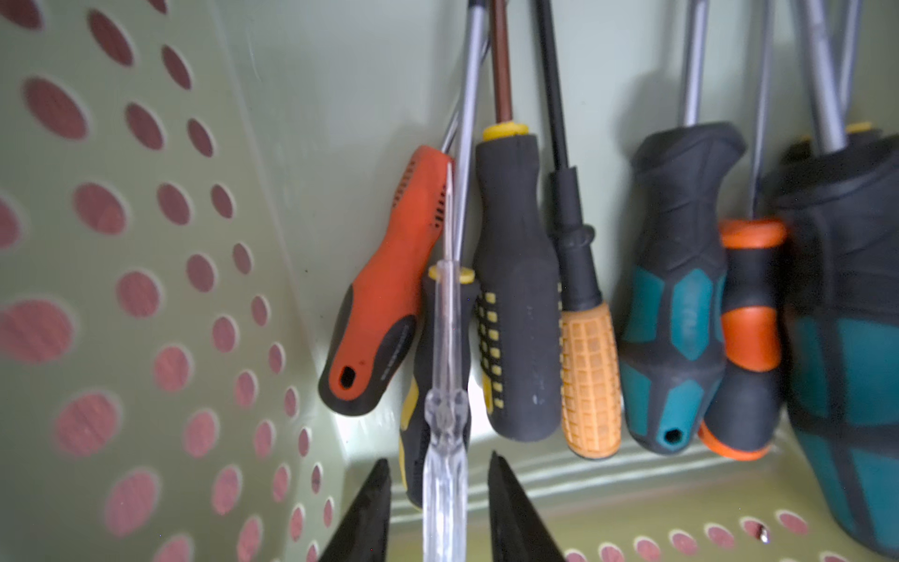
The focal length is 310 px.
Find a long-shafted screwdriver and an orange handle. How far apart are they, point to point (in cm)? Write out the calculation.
Long-shafted screwdriver: pixel (516, 264), depth ≈ 9.7 cm
Orange handle: pixel (382, 301), depth ≈ 9.9 cm
Offset in the image plane ≈ 4.3 cm
Depth offset = 9.9 − 9.7 = 0.2 cm
Total distance = √(offset in the image plane² + depth offset²) = √(4.3² + 0.2²) = 4.3 cm
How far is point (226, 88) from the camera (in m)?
0.097
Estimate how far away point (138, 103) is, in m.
0.070
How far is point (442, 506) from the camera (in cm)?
9.0
